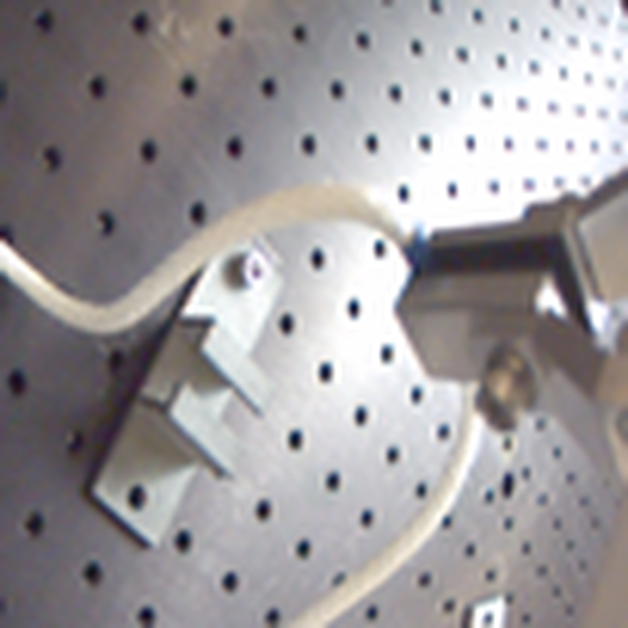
- Does the spot at 144,483 appear closer to the camera than the spot at 440,113 in this picture? Answer yes or no.
= Yes
- The fixture at 181,415 — depth in cm? Digits only.
= 19.3
- The spot at 557,557 to the fixture at 181,415, how far in cm? Digits only.
= 29.0
- Guess how far the spot at 557,557 is from the lens. I need it in cm. Digits only.
= 38.5
- Estimate the distance from the camera to the spot at 33,3. I need it in cm. Digits only.
= 18.7
